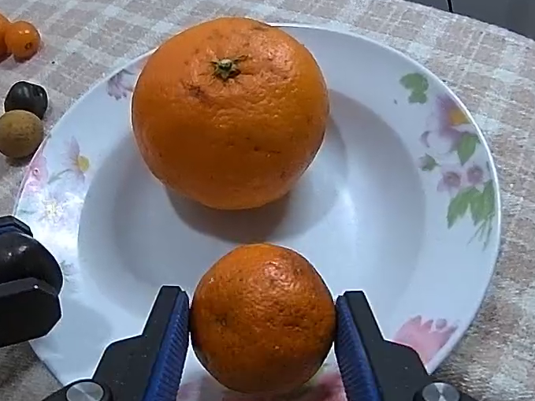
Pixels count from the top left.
**Question:** If this photo were mirrored top-to-bottom, would the large orange @ x=229, y=113 appear on the right or left of the dark chestnut-like fruit @ x=16, y=256?
**Answer:** right

**Question:** In a left-right flipped copy of this picture, which side would the small mandarin @ x=262, y=317 be on relative to the dark chestnut-like fruit @ x=16, y=256, right or left?
**Answer:** left

**Question:** If the hand sits mid-frame, which side of it, left or right, has more room to spare because of the white floral plate @ x=410, y=187?
**Answer:** left

